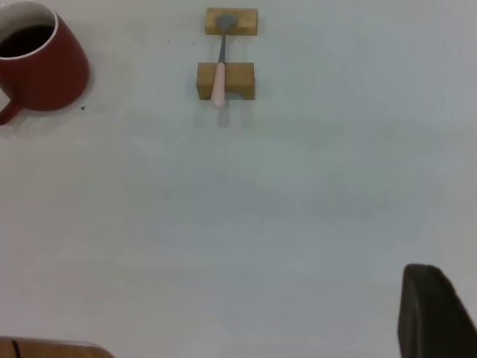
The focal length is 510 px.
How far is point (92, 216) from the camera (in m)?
0.500
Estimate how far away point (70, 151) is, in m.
0.534
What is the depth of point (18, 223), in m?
0.495
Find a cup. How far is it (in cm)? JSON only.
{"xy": [38, 66], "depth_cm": 49.0}
